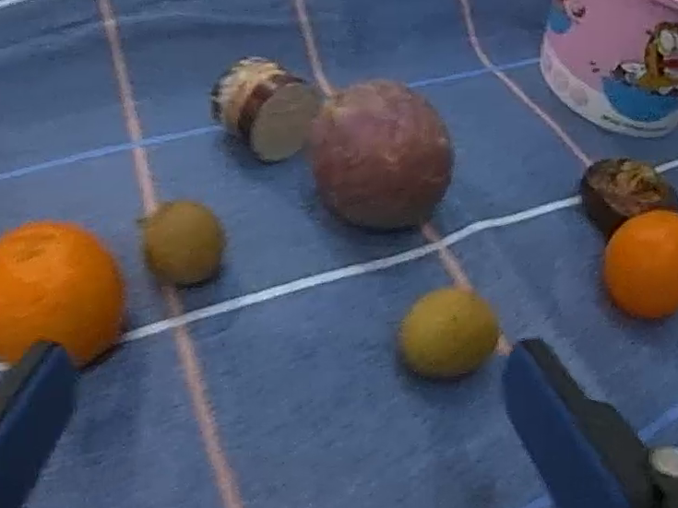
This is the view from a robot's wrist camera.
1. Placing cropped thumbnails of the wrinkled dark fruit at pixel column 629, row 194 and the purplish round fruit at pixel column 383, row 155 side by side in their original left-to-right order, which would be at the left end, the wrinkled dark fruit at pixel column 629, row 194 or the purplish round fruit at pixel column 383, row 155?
the purplish round fruit
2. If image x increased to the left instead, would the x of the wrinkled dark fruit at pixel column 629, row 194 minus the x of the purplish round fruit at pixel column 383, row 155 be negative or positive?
negative
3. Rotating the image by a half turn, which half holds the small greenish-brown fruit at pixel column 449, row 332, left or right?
left
